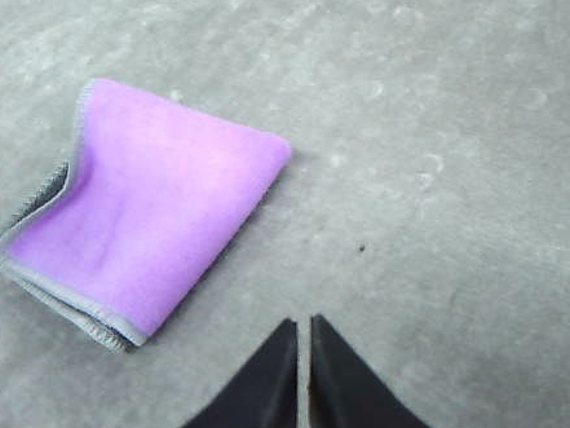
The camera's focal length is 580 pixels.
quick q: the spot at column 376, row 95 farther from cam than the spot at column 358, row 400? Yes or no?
yes
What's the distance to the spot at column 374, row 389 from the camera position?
0.092 m
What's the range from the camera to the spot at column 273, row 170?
0.292 m
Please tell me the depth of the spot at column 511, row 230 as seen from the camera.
0.254 m
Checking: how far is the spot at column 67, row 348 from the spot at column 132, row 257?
0.051 m
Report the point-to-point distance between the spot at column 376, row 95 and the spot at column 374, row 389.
0.251 m
